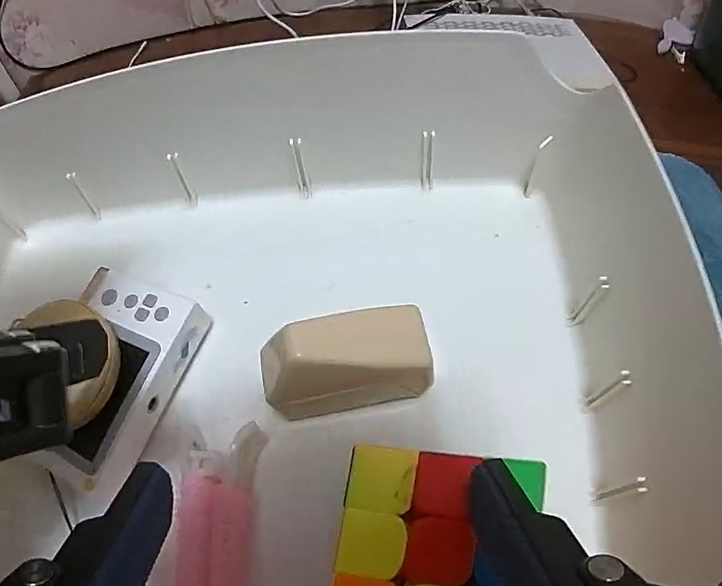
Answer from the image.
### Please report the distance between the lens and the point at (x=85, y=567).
It's 6.6cm away.

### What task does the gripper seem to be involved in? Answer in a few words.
Picking objects from a bin

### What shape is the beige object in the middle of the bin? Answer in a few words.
A tapered block with rounded edges

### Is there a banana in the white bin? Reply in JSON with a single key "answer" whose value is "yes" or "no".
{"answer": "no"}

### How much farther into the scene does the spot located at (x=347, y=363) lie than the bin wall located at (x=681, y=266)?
Just about 3.3cm.

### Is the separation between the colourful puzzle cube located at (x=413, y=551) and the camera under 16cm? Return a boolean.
True

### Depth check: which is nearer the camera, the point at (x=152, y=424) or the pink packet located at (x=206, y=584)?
Looks like the pink packet located at (x=206, y=584).

